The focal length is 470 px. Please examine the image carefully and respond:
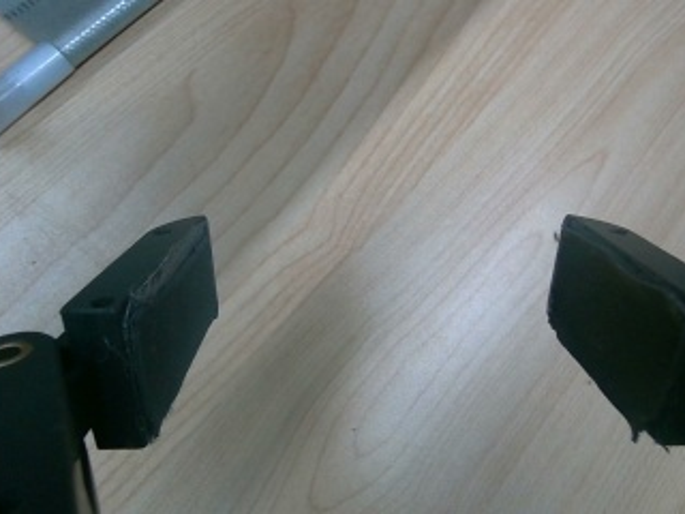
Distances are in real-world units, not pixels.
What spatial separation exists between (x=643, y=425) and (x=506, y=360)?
8.8 centimetres

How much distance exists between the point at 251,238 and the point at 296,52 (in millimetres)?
72

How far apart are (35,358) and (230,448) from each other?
89mm

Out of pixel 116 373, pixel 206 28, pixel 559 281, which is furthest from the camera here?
pixel 206 28

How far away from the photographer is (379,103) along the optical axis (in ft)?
0.57

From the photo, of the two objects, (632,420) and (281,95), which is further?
(281,95)

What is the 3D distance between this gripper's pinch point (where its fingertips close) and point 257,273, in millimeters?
60

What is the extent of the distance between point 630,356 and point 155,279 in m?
0.08

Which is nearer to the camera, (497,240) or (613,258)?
(613,258)

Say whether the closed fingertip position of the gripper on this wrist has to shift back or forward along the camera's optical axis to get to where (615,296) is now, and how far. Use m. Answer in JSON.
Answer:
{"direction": "back", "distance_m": 0.025}

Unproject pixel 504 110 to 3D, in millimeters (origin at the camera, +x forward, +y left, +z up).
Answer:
(183, -64, 58)

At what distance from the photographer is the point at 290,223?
160mm

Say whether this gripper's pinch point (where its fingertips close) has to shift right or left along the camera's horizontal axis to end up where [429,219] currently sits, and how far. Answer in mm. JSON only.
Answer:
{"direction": "right", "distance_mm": 24}

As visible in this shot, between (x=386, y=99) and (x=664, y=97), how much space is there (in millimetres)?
127

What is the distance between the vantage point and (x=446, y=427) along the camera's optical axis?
0.16 m

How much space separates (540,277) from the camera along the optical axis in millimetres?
173

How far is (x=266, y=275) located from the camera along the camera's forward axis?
0.16m

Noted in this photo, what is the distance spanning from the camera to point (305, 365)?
0.15m

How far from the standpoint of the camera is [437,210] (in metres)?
0.17

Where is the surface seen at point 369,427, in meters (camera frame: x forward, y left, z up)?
(0.153, -0.009, -0.056)

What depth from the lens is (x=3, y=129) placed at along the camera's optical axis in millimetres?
146

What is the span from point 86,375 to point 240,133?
110mm

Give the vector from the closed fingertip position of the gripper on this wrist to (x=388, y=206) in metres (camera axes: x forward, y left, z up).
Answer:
(0.060, -0.009, 0.014)

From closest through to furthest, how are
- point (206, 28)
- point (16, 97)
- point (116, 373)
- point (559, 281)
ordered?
point (116, 373)
point (559, 281)
point (16, 97)
point (206, 28)

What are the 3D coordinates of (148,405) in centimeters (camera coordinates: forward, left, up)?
(7.5, 3.1, -2.4)

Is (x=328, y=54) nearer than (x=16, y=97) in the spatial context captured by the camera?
No

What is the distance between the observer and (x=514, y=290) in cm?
17.0
